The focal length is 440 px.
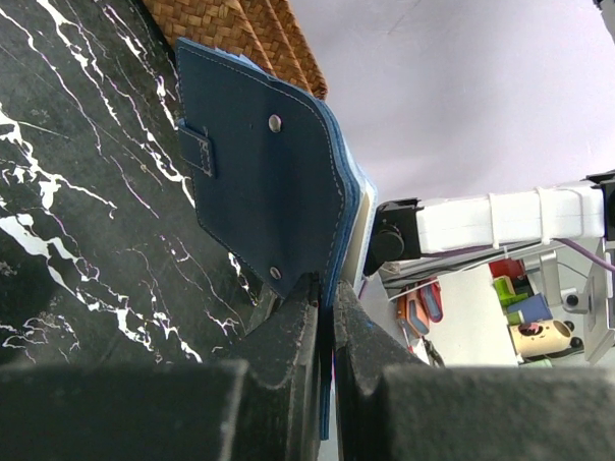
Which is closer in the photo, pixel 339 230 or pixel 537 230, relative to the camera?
pixel 339 230

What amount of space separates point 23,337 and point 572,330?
10.294 ft

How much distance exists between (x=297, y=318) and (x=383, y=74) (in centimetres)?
67.3

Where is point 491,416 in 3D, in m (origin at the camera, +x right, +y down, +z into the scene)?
(0.013, 0.013, 0.030)

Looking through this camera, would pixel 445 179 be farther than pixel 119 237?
Yes

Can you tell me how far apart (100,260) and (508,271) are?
3347 mm

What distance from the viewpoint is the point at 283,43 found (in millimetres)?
483

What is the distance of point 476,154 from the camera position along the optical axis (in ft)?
2.51

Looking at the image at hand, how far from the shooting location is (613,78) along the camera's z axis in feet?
2.17

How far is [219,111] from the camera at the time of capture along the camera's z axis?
0.19 metres

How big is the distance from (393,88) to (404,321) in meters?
0.45

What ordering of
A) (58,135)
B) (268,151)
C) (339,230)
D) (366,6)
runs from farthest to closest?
(366,6)
(58,135)
(268,151)
(339,230)

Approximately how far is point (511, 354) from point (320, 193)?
9.275 ft

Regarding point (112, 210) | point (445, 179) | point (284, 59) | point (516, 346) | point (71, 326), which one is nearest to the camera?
point (71, 326)

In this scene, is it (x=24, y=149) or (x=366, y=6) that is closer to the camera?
(x=24, y=149)

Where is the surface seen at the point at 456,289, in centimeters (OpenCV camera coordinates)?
(87.1, 34.3, 251.6)

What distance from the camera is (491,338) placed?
2512mm

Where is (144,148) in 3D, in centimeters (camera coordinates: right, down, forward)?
(-12.3, -6.3, 34.1)

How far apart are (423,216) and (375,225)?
0.06 meters

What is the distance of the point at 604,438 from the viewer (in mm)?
29

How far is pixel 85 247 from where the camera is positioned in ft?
0.87

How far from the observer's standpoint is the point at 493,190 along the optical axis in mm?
802

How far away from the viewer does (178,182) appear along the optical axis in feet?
1.20
